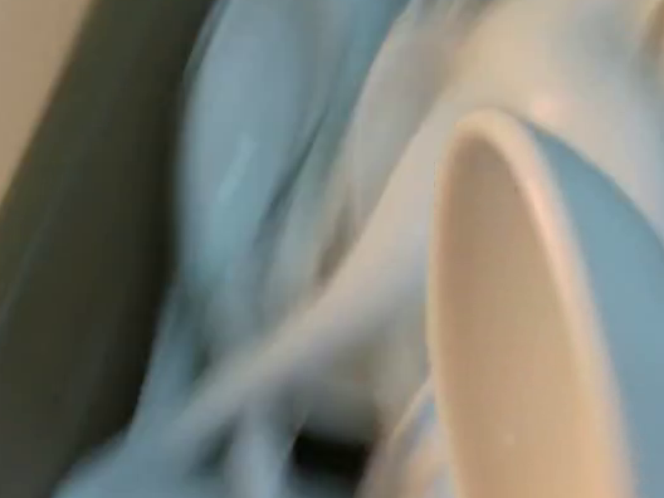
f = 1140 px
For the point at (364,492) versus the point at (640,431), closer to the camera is the point at (640,431).
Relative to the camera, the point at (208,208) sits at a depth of 29.6 cm.
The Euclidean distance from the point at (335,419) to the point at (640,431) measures 18.9 cm.
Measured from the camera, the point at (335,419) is 27.6 cm away.
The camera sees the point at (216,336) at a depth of 28.6 cm.
